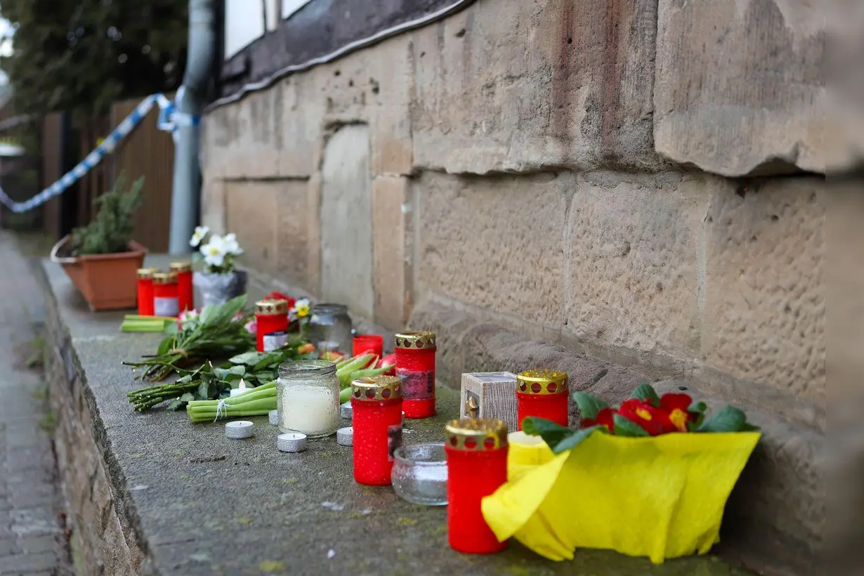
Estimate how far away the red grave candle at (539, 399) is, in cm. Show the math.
Edge pixels: (521, 371), (521, 429)
Real size ≈ 12.4 cm
Apparent size = 429 − 371 = 58 px
Focal length ≈ 1000 px
Distance from the camera = focal length × real size ÷ apparent size = 1000 × 12.4 ÷ 58 = 213.8 cm
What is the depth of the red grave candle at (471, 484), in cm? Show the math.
Edge pixels: (476, 418), (476, 554)
Real size ≈ 23.8 cm
Apparent size = 554 − 418 = 136 px
Distance from the camera = focal length × real size ÷ apparent size = 1000 × 23.8 ÷ 136 = 175.0 cm
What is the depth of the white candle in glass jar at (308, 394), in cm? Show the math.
Edge pixels: (310, 360), (310, 438)
Real size ≈ 19.7 cm
Apparent size = 438 − 360 = 78 px
Distance from the camera = focal length × real size ÷ apparent size = 1000 × 19.7 ÷ 78 = 252.6 cm
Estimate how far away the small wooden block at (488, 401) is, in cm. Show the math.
Edge pixels: (508, 371), (509, 431)
Real size ≈ 14.1 cm
Apparent size = √((509 − 508)² + (431 − 371)²) = 60 px
Distance from the camera = focal length × real size ÷ apparent size = 1000 × 14.1 ÷ 60 = 235.0 cm
